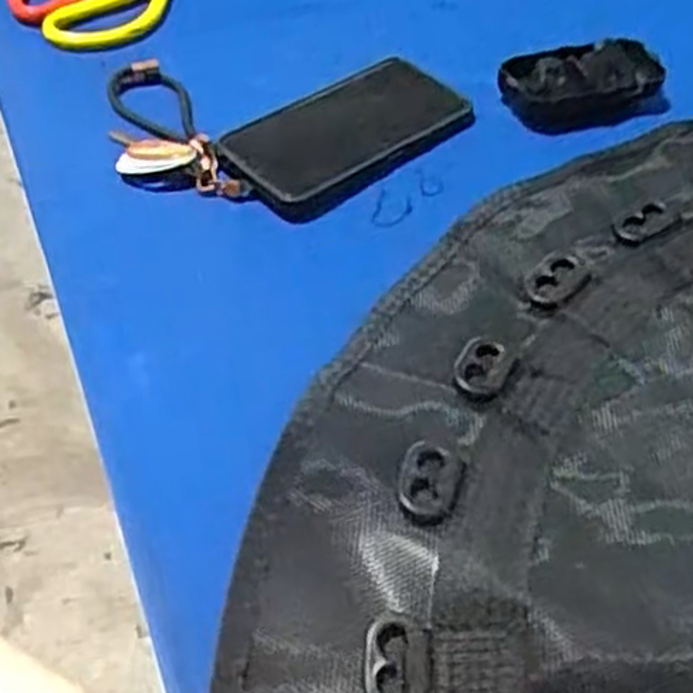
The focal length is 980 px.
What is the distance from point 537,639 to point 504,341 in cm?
16.5

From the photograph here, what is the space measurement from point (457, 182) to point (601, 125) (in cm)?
11.7

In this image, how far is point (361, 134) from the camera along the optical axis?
610mm

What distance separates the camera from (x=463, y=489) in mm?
446

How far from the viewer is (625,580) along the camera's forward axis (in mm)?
426

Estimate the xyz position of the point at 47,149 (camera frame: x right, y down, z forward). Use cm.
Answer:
(-19.2, -12.6, 62.2)

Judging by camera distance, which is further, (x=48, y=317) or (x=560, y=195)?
(x=48, y=317)

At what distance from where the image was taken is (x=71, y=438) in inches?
52.46

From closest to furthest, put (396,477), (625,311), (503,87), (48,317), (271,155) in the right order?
(396,477) → (625,311) → (271,155) → (503,87) → (48,317)

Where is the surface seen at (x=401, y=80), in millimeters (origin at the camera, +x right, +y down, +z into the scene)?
(37, -178, 654)

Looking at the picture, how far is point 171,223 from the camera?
0.581 meters

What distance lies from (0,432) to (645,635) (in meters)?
1.115

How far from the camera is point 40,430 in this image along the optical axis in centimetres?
134.4

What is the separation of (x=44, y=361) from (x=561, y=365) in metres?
1.111

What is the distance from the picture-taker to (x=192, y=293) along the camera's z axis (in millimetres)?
573

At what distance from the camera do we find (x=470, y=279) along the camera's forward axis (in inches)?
21.93

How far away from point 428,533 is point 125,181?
290 millimetres

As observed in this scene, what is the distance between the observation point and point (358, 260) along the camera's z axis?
1.914ft

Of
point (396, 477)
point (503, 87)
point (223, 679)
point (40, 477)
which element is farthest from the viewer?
point (40, 477)

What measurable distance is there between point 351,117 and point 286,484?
0.273m

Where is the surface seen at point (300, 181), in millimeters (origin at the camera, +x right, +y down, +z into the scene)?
(-28, -100, 588)

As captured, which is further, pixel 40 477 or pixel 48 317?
pixel 48 317

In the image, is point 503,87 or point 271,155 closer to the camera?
point 271,155
